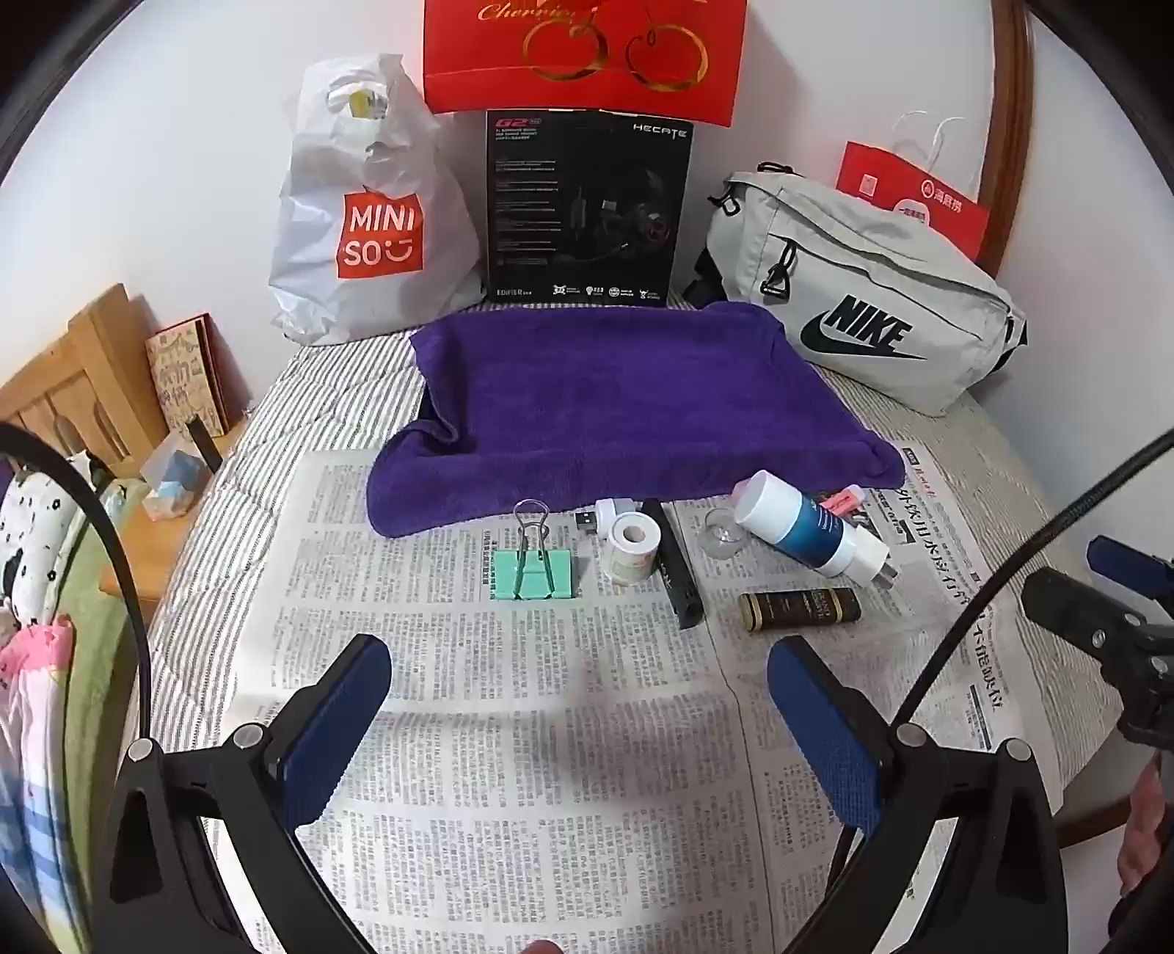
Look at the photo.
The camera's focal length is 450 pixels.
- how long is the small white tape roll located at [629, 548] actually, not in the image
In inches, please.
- 1.6 inches.
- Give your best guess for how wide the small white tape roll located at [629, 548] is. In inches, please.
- 1.1 inches.
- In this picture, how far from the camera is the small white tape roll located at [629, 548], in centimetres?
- 23.3 centimetres.
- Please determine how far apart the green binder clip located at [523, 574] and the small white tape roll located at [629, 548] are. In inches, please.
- 2.3 inches.
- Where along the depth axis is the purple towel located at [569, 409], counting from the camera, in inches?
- 13.6 inches.
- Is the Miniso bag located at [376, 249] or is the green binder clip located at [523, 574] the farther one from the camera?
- The Miniso bag.
